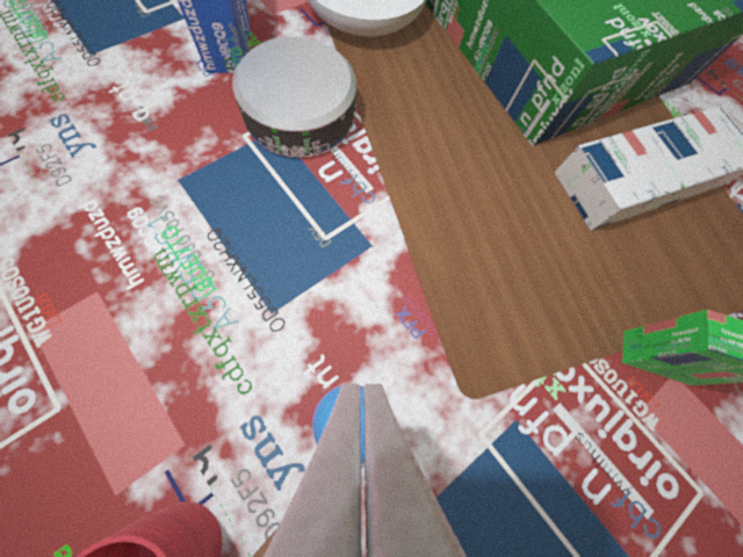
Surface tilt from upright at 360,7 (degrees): 90
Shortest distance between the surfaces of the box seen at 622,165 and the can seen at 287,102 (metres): 0.161
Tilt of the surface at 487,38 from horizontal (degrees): 90
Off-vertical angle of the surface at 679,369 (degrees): 0
